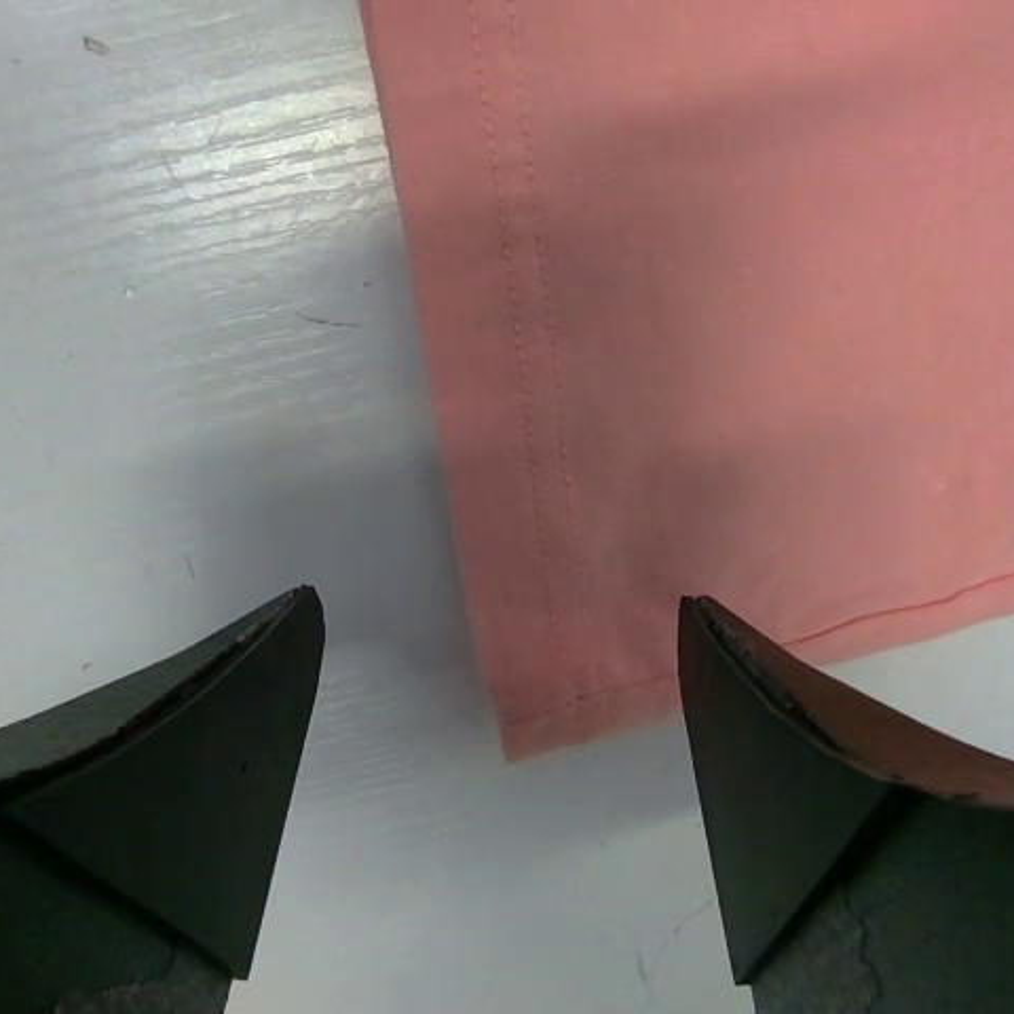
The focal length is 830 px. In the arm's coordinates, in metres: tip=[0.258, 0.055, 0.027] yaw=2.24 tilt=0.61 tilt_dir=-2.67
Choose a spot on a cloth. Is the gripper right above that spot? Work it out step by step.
Cloth: pixel (816, 294)
Where the gripper would land: (486, 565)
Error right in the image ~ 0.067 m
Error up in the image ~ 0.056 m
Image right, in the arm's axes = (cos(yaw), sin(yaw)) = (cos(2.24), sin(2.24)) = (-0.620, 0.784)
Image up, in the arm's axes = (-sin(yaw), cos(yaw)) = (-0.784, -0.620)
Move = error right * image right + error up * image up = 0.067 * (-0.620, 0.784) + 0.056 * (-0.784, -0.620) = (-0.085, 0.018) m
Target = tip + move = (0.258, 0.055) + (-0.085, 0.018) = (0.173, 0.073) m
Length of the move = sqrt((-0.085)**2 + 0.018**2) = 0.087 m
Lined up (within 0.02 m)? 0.087 >= 0.02, so no
